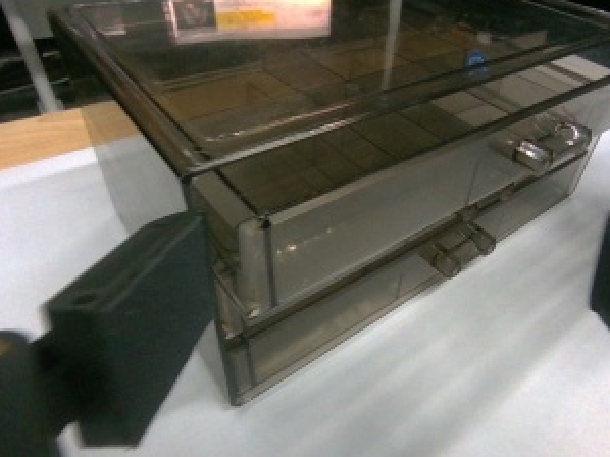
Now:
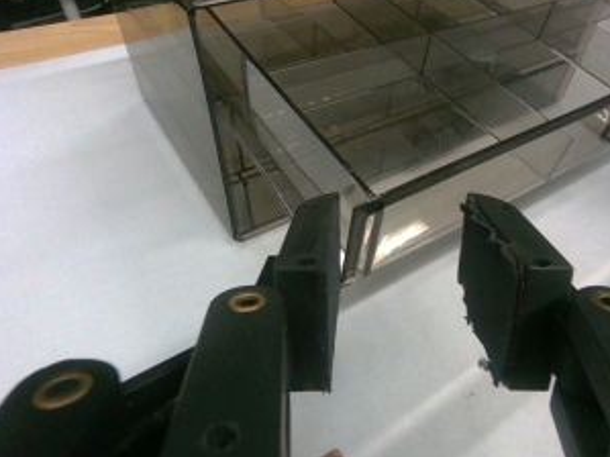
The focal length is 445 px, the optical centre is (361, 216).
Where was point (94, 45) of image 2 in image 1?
[63, 145]
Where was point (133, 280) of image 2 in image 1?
out of view
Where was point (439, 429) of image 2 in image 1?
out of view
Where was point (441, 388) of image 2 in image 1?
out of view
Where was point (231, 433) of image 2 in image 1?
on the gripper
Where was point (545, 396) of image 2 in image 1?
out of view
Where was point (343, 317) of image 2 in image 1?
out of view
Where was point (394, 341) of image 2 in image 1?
out of view
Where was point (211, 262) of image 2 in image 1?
[204, 437]
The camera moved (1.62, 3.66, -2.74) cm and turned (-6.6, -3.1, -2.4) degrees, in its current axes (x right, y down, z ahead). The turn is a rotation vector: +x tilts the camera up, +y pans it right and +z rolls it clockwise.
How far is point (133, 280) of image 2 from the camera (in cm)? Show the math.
Match in image 1: out of view, so can't triangulate
Estimated depth ≈ 18.1 cm
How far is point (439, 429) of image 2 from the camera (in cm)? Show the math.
Match in image 1: out of view, so can't triangulate
Estimated depth ≈ 15.2 cm
